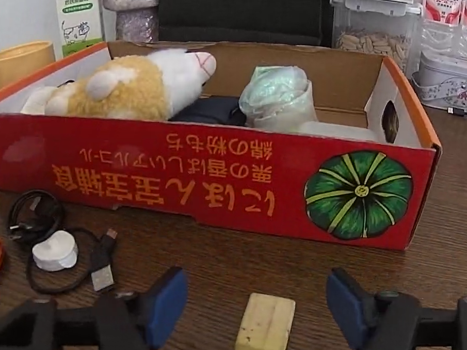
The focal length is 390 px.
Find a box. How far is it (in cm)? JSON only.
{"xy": [321, 188], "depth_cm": 20.8}
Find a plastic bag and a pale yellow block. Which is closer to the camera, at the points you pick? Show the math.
Plastic bag: at (278, 99), depth: about 28.9 cm
Pale yellow block: at (267, 318), depth: about 16.7 cm
Depths: 16.7 < 28.9
Closer: pale yellow block
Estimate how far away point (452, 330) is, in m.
0.080
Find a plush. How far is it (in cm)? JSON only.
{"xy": [155, 85], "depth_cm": 23.9}
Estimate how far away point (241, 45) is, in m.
0.396
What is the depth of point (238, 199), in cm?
22.3
